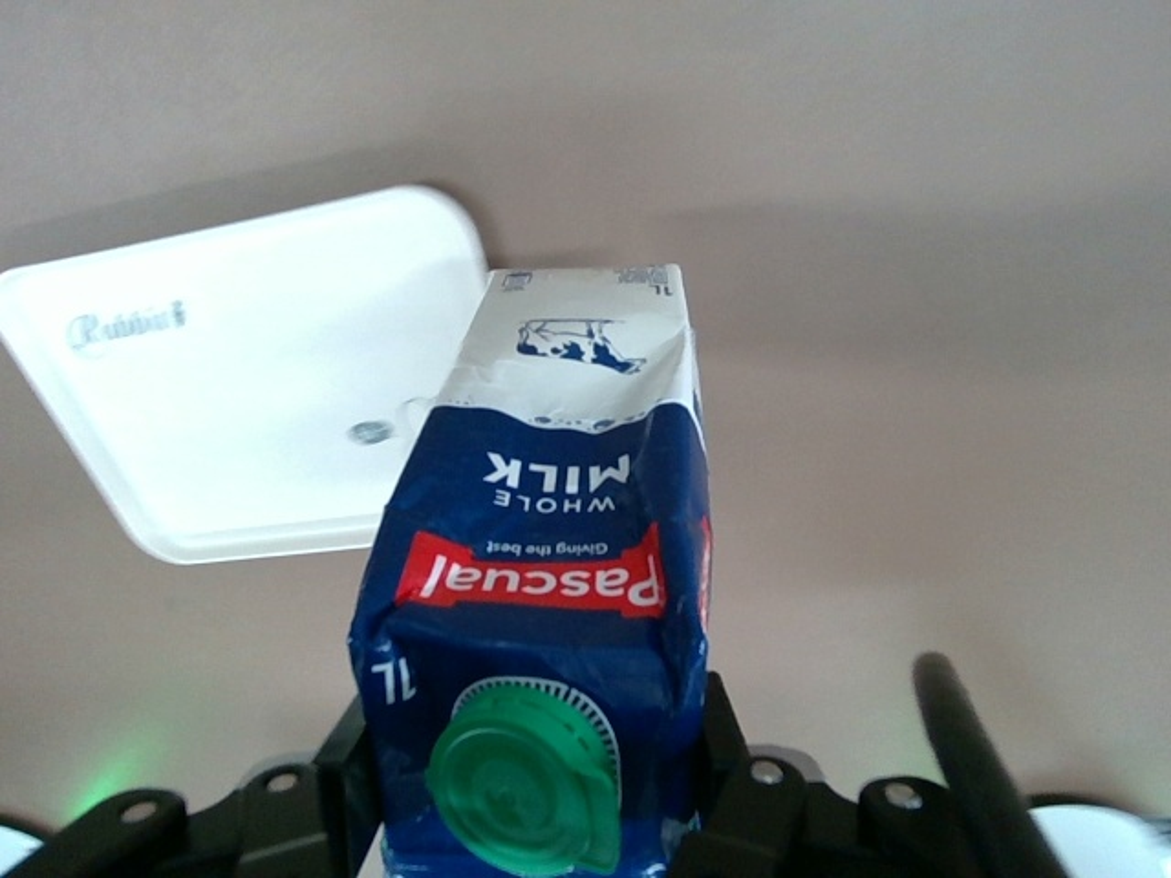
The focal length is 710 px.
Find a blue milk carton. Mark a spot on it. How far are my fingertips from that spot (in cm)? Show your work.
Where the fingertips would meet: at (543, 699), depth ≈ 16.4 cm
Blue milk carton: at (531, 644), depth ≈ 11.1 cm
Ahead = object depth - fingertip depth = 11.1 - 16.4 = -5.3 cm
Right of the fingertips ≈ 0.2 cm
Down from the fingertips ≈ -2.8 cm
Straight-line distance = √(ahead² + right² + down²) = √((-5.3)² + 0.2² + (-2.8)²) = 6.0 cm
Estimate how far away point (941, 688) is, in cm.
17.3
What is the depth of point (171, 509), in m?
0.495
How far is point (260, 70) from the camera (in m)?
0.346
